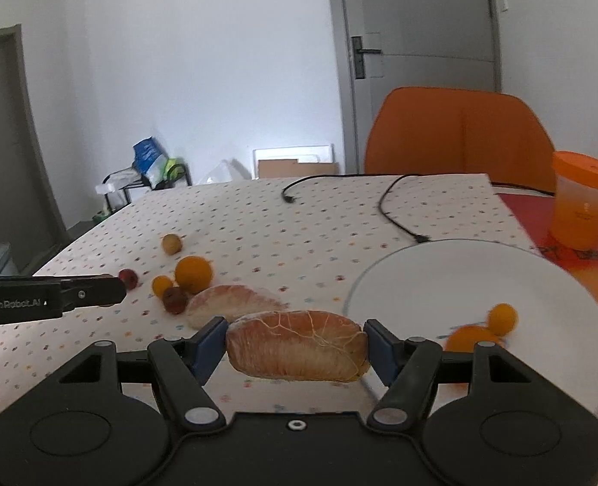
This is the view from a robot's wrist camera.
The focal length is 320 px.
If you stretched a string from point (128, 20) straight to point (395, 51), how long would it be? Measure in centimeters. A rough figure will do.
Approximately 166 cm.

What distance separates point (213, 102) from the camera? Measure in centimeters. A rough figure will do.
Approximately 169 cm.

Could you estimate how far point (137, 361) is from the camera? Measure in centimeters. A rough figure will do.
Approximately 8 cm.

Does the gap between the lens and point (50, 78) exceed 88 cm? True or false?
True.

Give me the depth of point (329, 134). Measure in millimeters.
Approximately 1653 mm.

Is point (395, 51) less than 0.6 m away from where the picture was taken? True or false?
False.

